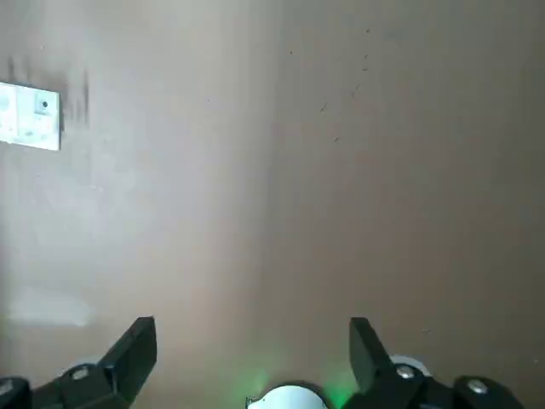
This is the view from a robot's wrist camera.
Question: Estimate how far from the lens the point at (155, 235) is. [centimetres]
Answer: ~60.8 cm

Question: The point at (72, 359): how much farther than the point at (473, 88)? [centimetres]
Answer: ~16.9 cm

Question: Range to the point at (451, 338)? [centimetres]
Answer: ~62.5 cm

Question: So how far away from us is the point at (512, 293) in this picture? [centimetres]
Answer: ~59.5 cm

Question: What's the distance to the point at (184, 82) from the camera position? [centimetres]
Answer: ~54.0 cm

Question: What depth would a depth sensor at the camera report for the point at (367, 73)? [centimetres]
Answer: ~52.1 cm

Question: Between the point at (473, 88) and the point at (367, 73), how far is it? [centimetres]
Answer: ~16.9 cm

